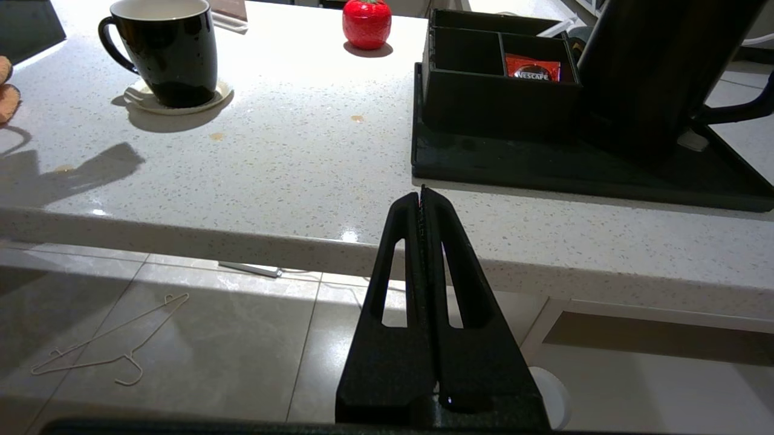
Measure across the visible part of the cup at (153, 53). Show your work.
Physical span ≈ 12.1 cm
Opposite edges: (108, 53), (216, 53)
Span in the image = 216 - 108 = 108 px
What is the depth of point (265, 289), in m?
1.281
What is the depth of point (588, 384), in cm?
111.2
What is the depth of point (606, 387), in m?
1.110
